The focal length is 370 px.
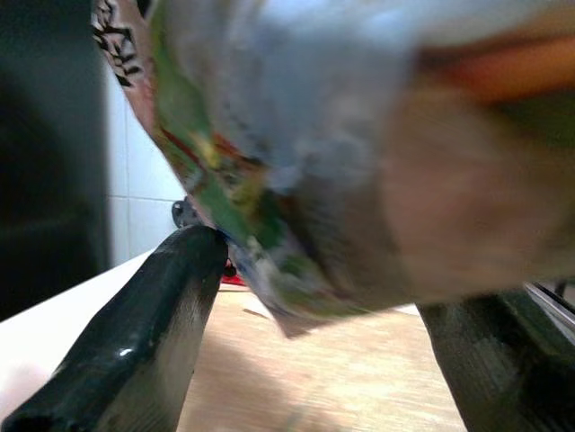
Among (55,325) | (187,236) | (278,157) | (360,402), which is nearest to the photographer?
(278,157)

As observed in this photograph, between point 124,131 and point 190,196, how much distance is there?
578mm

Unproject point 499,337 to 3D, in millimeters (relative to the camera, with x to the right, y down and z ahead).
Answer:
(38, 22, 64)

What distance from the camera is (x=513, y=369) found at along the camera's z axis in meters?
0.062

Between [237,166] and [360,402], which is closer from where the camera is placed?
[237,166]

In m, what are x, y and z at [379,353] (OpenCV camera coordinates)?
(0.068, 0.104, 0.264)

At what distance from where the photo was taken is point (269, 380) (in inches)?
8.87

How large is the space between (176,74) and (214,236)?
0.039 meters

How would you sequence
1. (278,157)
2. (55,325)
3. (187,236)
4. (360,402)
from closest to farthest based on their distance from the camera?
(278,157), (187,236), (360,402), (55,325)

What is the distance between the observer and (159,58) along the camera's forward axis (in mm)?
79

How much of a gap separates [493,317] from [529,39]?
4.6 centimetres

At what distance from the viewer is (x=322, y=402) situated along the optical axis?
207 mm

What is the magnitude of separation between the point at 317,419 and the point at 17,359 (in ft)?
0.624

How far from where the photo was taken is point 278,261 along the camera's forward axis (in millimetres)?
78

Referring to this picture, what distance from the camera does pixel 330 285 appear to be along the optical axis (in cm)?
7.4

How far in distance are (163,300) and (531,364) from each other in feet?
0.204

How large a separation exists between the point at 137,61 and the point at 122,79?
1.2cm

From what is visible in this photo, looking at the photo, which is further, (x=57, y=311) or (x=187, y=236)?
(x=57, y=311)

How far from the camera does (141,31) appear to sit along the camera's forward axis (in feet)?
0.260

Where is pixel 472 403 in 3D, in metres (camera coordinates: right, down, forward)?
(0.037, 0.038, 0.072)

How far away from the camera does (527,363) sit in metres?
0.060

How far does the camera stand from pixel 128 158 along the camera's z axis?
0.616 metres

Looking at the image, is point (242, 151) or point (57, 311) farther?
point (57, 311)
